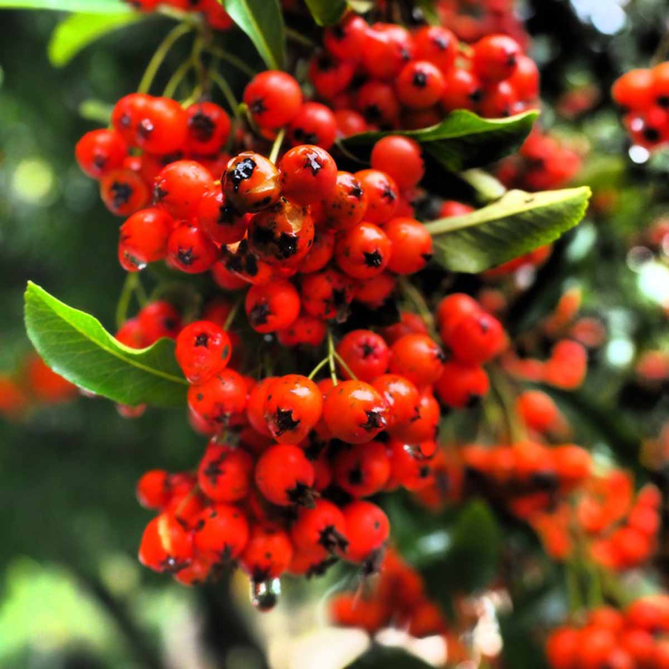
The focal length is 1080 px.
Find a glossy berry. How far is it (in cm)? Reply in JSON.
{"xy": [354, 412], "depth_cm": 12.3}
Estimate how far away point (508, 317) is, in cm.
18.3
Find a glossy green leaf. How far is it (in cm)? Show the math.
Location: (459, 138)
Endpoints: (345, 146), (528, 133)
Apparent size = √((528 - 345)² + (146 - 133)²) = 183 px
Physical size ≈ 2.4 cm
Distance from the camera = focal length · physical size / apparent size = 1080 · 2.4 / 183 = 14.2 cm
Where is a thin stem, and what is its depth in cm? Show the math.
Location: (161, 56)
Endpoints: (137, 91), (183, 23)
Apparent size = √((183 - 137)² + (91 - 23)²) = 82 px
Physical size ≈ 1.2 cm
Distance from the camera = focal length · physical size / apparent size = 1080 · 1.2 / 82 = 15.8 cm
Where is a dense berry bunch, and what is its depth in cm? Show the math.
Location: (418, 74)
Endpoints: (310, 73), (536, 79)
Apparent size = √((536 - 310)² + (79 - 73)²) = 226 px
Physical size ≈ 3.1 cm
Distance from the camera = focal length · physical size / apparent size = 1080 · 3.1 / 226 = 14.8 cm
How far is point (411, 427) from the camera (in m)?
0.132
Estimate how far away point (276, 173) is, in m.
0.118
